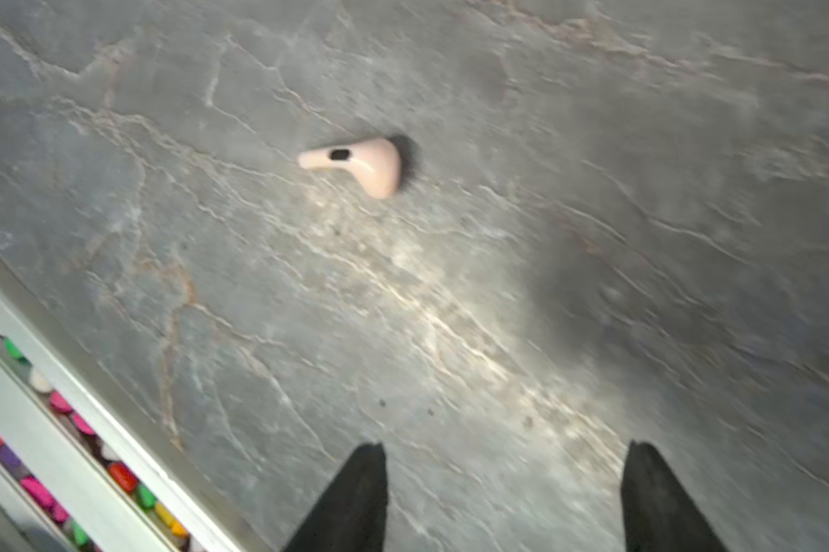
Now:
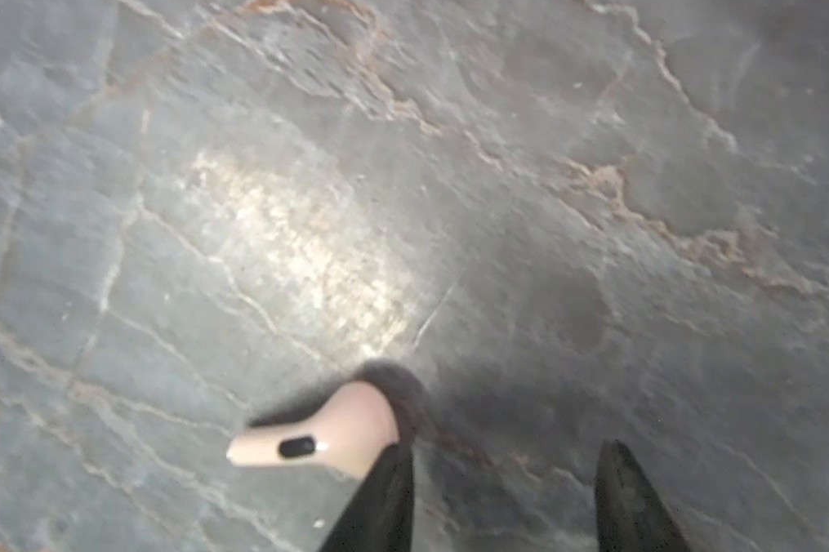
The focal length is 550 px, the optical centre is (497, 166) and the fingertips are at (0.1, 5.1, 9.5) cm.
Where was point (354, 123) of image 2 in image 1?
out of view
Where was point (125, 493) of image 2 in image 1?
[221, 222]
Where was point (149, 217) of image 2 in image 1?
[234, 46]
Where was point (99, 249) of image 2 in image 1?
[206, 68]
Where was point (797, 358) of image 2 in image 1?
[631, 99]
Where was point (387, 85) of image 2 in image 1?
out of view
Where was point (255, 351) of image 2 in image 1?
[295, 123]
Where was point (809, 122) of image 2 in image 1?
out of view
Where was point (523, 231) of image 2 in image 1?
[453, 32]
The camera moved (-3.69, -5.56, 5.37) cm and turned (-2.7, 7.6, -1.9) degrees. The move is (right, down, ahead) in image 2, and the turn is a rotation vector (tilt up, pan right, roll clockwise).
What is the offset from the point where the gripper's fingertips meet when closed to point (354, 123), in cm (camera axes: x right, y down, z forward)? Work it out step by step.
Match in image 1: out of view, so can't triangulate
Estimated depth ≈ 10.2 cm
Right of the camera = (x - centre x) × depth / focal length = (354 - 497) × 10.2 / 550 = -2.7 cm
Down from the camera = (y - centre y) × depth / focal length = (123 - 166) × 10.2 / 550 = -0.8 cm
Offset = (right, down, depth) - fingertips = (-2.7, -0.8, 10.2) - (0.1, 5.1, 9.5) = (-2.8, -5.9, 0.7) cm
Would closing now pinch that exact spot? no
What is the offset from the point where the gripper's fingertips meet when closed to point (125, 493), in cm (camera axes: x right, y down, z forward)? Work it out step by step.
Match in image 1: (221, 222)
Lens distortion: small
Corrected for the turn = (221, 222) rotated by (2.7, -7.6, 1.9) degrees = (122, 188)
Shift in y = 188 - 493 = -305 px
Pixels from centre = 188 - 166 = 22 px
Depth = (focal length × move down - pixels from centre × move ahead) / shift = (550 × (-5.56) - 22 × 5.37) / (-305) = (-3058 - 118.14) / (-305) = -3176.14 / (-305) = 10.4 cm
Right of the camera ≈ -7.1 cm
Down from the camera ≈ 5.8 cm
Offset = (right, down, depth) - fingertips = (-7.1, 5.8, 10.4) - (0.1, 5.1, 9.5) = (-7.2, 0.7, 0.9) cm
Would closing now pinch that exact spot? no
